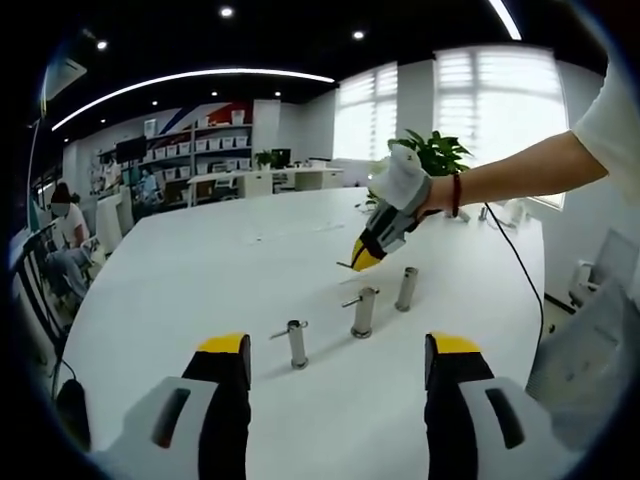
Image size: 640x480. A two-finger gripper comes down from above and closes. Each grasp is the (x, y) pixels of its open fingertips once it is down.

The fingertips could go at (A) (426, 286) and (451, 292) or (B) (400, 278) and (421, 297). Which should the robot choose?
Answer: B

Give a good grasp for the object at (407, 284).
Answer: [[393, 285], [420, 292]]

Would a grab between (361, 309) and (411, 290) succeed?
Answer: No

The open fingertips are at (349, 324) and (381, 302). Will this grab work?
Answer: Yes

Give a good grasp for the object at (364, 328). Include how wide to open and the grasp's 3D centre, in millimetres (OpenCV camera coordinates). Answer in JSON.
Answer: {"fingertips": [[333, 315], [387, 308]], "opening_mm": 66, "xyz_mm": [33, 81, 239]}

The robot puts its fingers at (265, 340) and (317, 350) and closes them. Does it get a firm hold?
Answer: Yes

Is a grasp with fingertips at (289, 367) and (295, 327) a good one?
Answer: Yes

